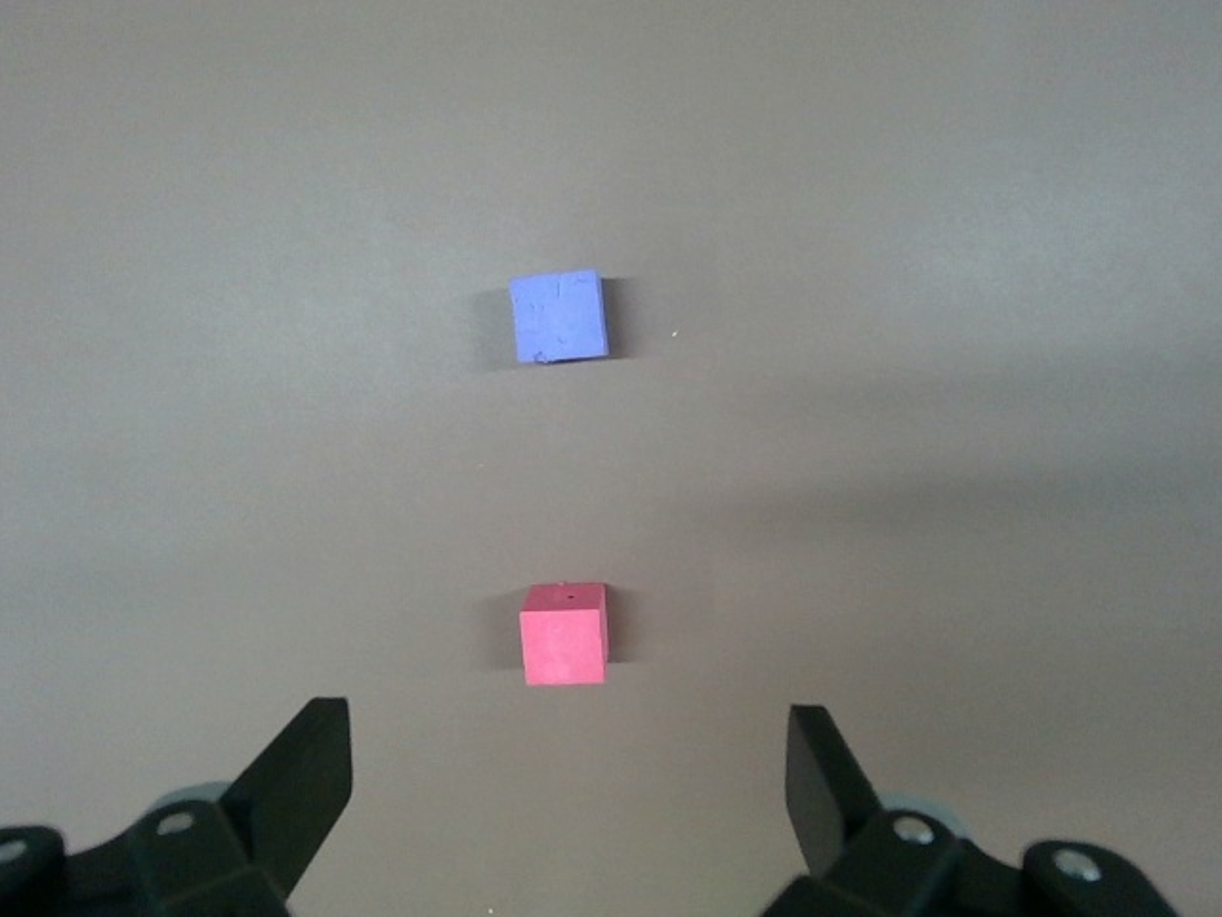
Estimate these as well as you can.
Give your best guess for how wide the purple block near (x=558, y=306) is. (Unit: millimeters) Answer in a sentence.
The true width of the purple block near (x=558, y=306) is 61 millimeters.
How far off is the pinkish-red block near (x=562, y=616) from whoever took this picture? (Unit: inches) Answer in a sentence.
Seen from the camera, the pinkish-red block near (x=562, y=616) lies at a depth of 22 inches.
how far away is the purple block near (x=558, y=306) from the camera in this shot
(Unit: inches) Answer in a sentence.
The purple block near (x=558, y=306) has a depth from the camera of 20 inches.
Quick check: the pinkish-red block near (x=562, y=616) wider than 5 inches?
No
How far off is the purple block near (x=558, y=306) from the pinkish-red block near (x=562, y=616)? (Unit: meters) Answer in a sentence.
The distance of the pinkish-red block near (x=562, y=616) from the purple block near (x=558, y=306) is about 0.22 meters.
